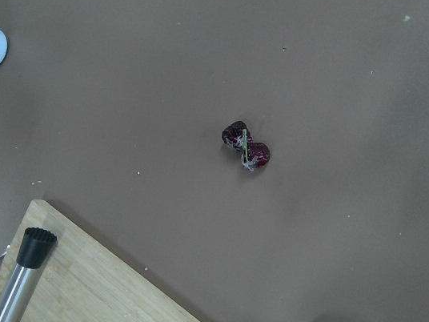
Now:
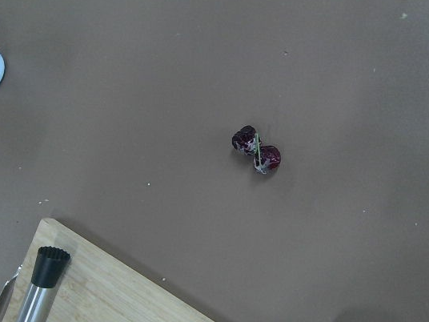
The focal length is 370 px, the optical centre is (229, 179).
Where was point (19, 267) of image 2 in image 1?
[8, 246]
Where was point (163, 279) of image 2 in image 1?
[145, 268]
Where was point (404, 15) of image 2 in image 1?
[407, 18]
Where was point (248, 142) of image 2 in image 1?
[237, 138]
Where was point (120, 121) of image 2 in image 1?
[115, 107]
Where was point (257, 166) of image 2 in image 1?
[244, 162]
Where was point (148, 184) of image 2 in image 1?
[138, 173]
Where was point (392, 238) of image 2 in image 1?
[375, 245]
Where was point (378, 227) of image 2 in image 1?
[362, 234]
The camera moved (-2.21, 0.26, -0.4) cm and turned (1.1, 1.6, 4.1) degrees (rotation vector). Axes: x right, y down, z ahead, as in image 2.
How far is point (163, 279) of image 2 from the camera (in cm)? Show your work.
Match in image 1: (145, 268)
Lens distortion: small
With the camera's turn undone = (145, 268) rotated by (-1.1, -1.6, -4.1) degrees = (141, 282)
Parallax in x = 141 − 163 = -22 px
Pixels from centre = 141 − 229 = -88 px
Depth = (focal length × move right − pixels from centre × move ahead) / parallax = (370 × (-2.21) − (-88) × (-0.4)) / (-22) = (-817.7 − 35.2) / (-22) = -852.9 / (-22) = 38.8 cm
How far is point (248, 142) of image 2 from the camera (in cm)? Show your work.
Match in image 1: (237, 138)
Lens distortion: small
With the camera's turn undone = (237, 138) rotated by (-1.1, -1.6, -4.1) degrees = (224, 145)
Parallax in x = 224 − 248 = -24 px
Pixels from centre = 224 − 229 = -5 px
Depth = (focal length × move right − pixels from centre × move ahead) / parallax = (370 × (-2.21) − (-5) × (-0.4)) / (-24) = (-817.7 − 2) / (-24) = -819.7 / (-24) = 34.2 cm
